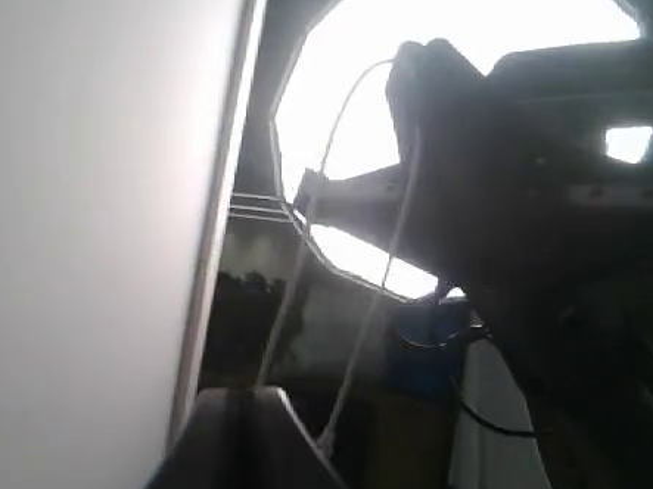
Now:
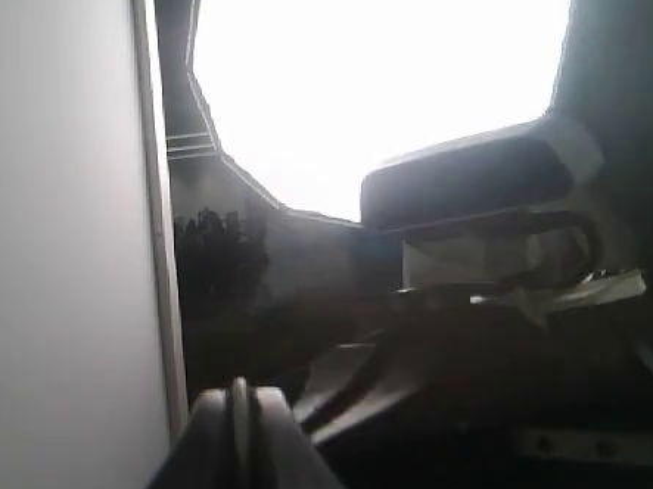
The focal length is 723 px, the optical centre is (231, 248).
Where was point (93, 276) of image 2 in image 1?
[134, 282]
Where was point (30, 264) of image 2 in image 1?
[81, 251]
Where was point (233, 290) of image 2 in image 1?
[261, 352]
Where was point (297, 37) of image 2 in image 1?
[377, 116]
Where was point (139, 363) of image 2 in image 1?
[155, 379]
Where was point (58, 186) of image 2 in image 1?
[124, 189]
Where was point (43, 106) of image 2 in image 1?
[130, 115]
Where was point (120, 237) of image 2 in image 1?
[167, 255]
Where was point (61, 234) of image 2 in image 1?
[115, 234]
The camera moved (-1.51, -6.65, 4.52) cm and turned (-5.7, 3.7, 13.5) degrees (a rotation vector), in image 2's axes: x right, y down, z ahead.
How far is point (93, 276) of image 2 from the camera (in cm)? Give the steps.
Match in image 1: (134, 282)
Lens distortion: small
Without the rotation = (134, 282) rotated by (5.7, -3.7, -13.5) degrees = (89, 238)
Disparity in y = 238 − 276 = -38 px
Pixels from centre = 238 − 248 = -10 px
Depth = (focal length × move down − pixels from centre × move ahead) ÷ disparity = (723 × (-6.65) − (-10) × 4.52) ÷ (-38) = (-4807.95 − (-45.2)) ÷ (-38) = -4762.75 ÷ (-38) = 125.3 cm
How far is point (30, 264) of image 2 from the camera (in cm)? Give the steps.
Match in image 1: (81, 251)
Lens distortion: small
Without the rotation = (81, 251) rotated by (5.7, -3.7, -13.5) degrees = (28, 220)
Disparity in y = 220 − 264 = -44 px
Pixels from centre = 220 − 248 = -28 px
Depth = (focal length × move down − pixels from centre × move ahead) ÷ disparity = (723 × (-6.65) − (-28) × 4.52) ÷ (-44) = (-4807.95 − (-126.56)) ÷ (-44) = -4681.39 ÷ (-44) = 106.4 cm
